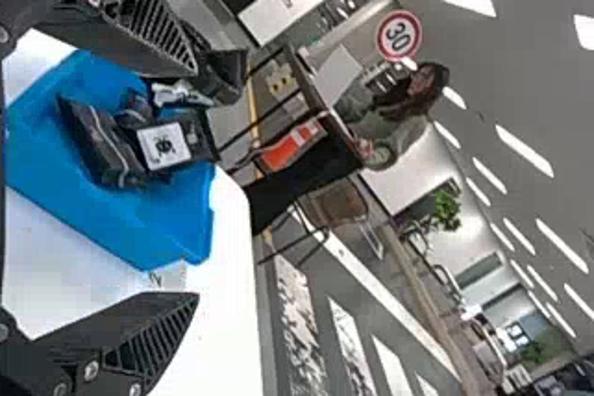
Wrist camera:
Q: Would a 0.094m gap between the fingers be too small for the white label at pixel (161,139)? (yes/no)
A: No
Q: Which direction must the black package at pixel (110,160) be moved, horizontally, to be centred in the photograph?
A: Right
Q: What 3D move in camera directions (left/right, up/down, forward/back) takes the black package at pixel (110,160) to the position of the white label at pixel (161,139)? (in metres) A rough figure will do.
A: Right 0.03m, up 0.03m and forward 0.08m
